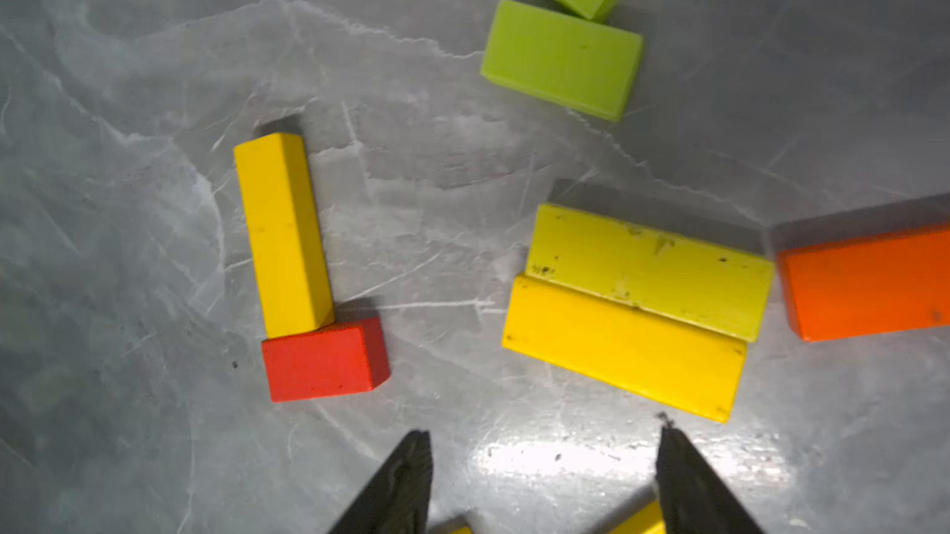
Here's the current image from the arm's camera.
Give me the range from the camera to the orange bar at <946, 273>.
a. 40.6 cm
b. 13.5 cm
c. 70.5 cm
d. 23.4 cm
b. 13.5 cm
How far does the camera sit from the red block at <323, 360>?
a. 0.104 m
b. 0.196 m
b. 0.196 m
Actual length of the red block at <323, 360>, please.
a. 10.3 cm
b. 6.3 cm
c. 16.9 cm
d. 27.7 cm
b. 6.3 cm
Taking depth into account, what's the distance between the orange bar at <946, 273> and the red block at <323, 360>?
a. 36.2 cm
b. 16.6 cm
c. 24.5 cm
c. 24.5 cm
